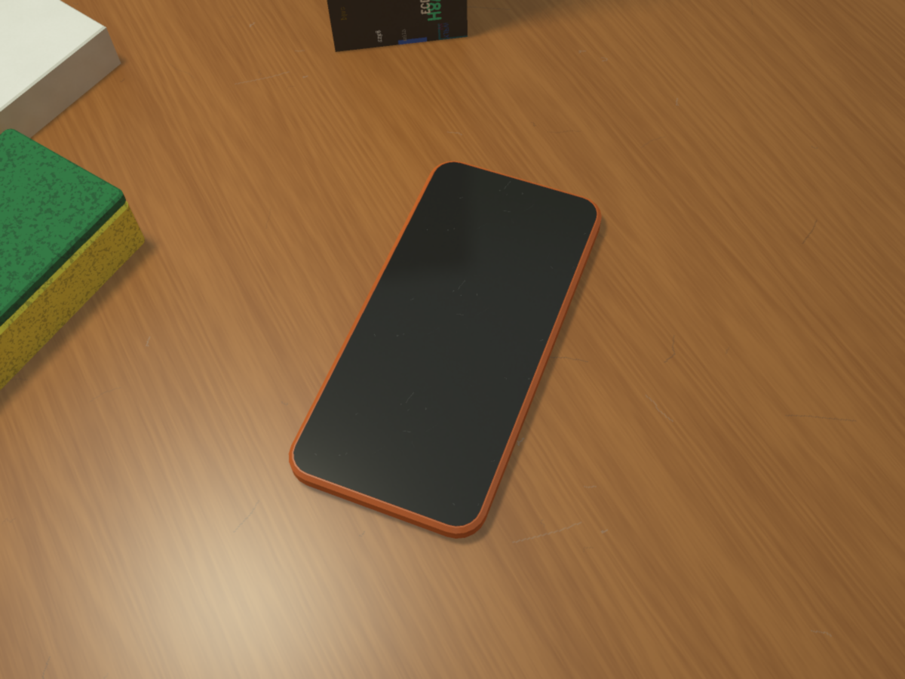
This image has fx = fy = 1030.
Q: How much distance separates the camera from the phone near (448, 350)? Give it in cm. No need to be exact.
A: 38 cm.
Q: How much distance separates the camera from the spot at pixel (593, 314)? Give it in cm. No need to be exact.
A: 40 cm.
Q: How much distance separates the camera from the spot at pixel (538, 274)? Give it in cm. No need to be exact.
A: 40 cm.
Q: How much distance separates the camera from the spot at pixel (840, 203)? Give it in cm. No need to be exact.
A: 42 cm.
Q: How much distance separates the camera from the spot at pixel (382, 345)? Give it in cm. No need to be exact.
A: 38 cm.
